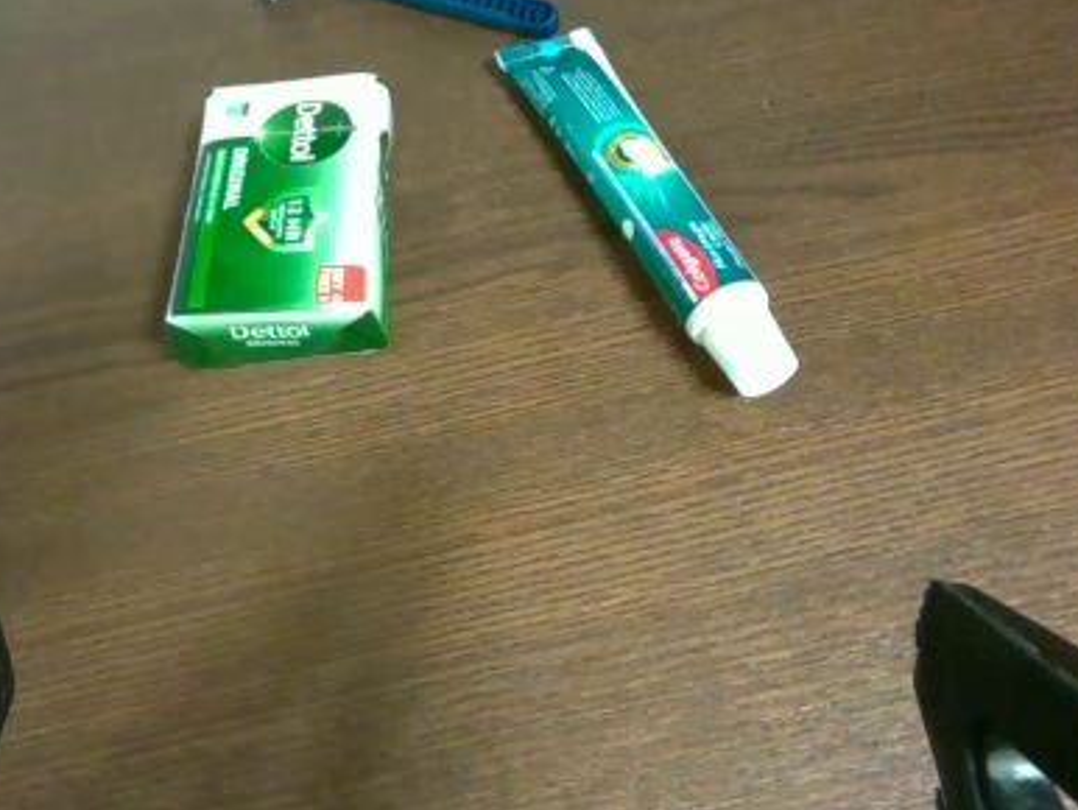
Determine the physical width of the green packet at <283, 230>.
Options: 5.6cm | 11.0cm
5.6cm
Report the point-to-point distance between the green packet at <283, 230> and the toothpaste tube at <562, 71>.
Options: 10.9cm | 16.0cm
10.9cm
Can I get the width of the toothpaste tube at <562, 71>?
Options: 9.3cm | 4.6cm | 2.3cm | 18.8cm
2.3cm
